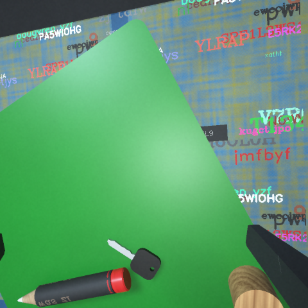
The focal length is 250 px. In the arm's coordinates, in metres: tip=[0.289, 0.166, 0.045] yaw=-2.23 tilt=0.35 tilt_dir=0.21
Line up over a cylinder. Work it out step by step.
Cylinder: pixel (252, 289)
Where the gripper would land: (159, 184)
Error right in the image: about 0.065 m
Error up in the image: about -0.065 m
Image right, in the arm's axes = (cos(yaw), sin(yaw)) = (cos(-2.23), sin(-2.23)) = (-0.612, -0.790)
Image up, in the arm's axes = (-sin(yaw), cos(yaw)) = (0.790, -0.612)
Move = error right * image right + error up * image up = 0.065 * (-0.612, -0.790) + (-0.065) * (0.790, -0.612) = (-0.091, -0.012) m
Target = tip + move = (0.289, 0.166) + (-0.091, -0.012) = (0.198, 0.154) m
Length of the move = sqrt((-0.091)^2 + (-0.012)^2) = 0.092 m
Lined up already (within 0.02 m)? 0.092 >= 0.02, so no
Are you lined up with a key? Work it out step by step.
Key: pixel (139, 260)
Where the gripper would land: (159, 184)
Error right in the image: about -0.019 m
Error up in the image: about -0.067 m
Image right, in the arm's axes = (cos(yaw), sin(yaw)) = (cos(-2.23), sin(-2.23)) = (-0.612, -0.790)
Image up, in the arm's axes = (-sin(yaw), cos(yaw)) = (0.790, -0.612)
Move = error right * image right + error up * image up = -0.019 * (-0.612, -0.790) + (-0.067) * (0.790, -0.612) = (-0.041, 0.056) m
Target = tip + move = (0.289, 0.166) + (-0.041, 0.056) = (0.248, 0.222) m
Length of the move = sqrt((-0.041)^2 + 0.056^2) = 0.069 m
Lined up (within 0.02 m)? 0.069 >= 0.02, so no
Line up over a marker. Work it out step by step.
Marker: pixel (80, 288)
Where the gripper would land: (159, 184)
Error right in the image: about -0.070 m
Error up in the image: about -0.091 m
Image right, in the arm's axes = (cos(yaw), sin(yaw)) = (cos(-2.23), sin(-2.23)) = (-0.612, -0.790)
Image up, in the arm's axes = (-sin(yaw), cos(yaw)) = (0.790, -0.612)
Move = error right * image right + error up * image up = -0.070 * (-0.612, -0.790) + (-0.091) * (0.790, -0.612) = (-0.029, 0.111) m
Target = tip + move = (0.289, 0.166) + (-0.029, 0.111) = (0.260, 0.277) m
Length of the move = sqrt((-0.029)^2 + 0.111^2) = 0.115 m
Lined up already (within 0.02 m)? 0.115 >= 0.02, so no
